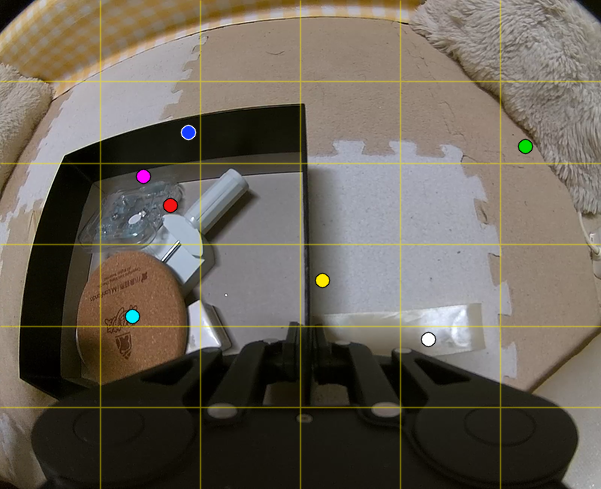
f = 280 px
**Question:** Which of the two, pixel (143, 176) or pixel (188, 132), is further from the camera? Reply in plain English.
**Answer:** I think pixel (143, 176).

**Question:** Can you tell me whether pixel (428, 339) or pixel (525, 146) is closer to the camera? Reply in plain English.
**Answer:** pixel (428, 339)

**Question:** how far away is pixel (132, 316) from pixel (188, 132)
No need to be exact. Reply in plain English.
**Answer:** That's roughly 12 cm.

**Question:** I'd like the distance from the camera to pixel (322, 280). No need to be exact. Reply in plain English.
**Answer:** It's 18 cm away.

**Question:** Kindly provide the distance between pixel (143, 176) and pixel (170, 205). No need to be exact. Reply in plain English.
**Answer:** About 4 cm.

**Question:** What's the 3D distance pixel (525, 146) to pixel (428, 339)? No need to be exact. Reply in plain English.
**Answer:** I'd say 24 cm.

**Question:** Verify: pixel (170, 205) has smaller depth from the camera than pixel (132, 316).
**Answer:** No.

